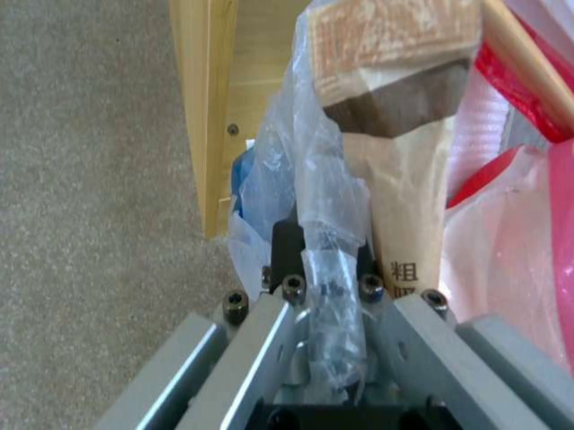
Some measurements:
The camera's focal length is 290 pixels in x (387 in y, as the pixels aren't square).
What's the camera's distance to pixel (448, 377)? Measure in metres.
Somewhere near 0.068 m.
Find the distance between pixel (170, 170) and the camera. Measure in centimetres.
Depth: 46.8 cm.
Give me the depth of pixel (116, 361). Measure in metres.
I'd estimate 0.376 m.
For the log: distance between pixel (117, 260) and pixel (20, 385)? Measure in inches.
Roughly 5.7 in in a straight line.
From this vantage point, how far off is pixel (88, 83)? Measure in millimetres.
That's 465 mm.
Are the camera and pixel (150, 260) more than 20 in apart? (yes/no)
No.
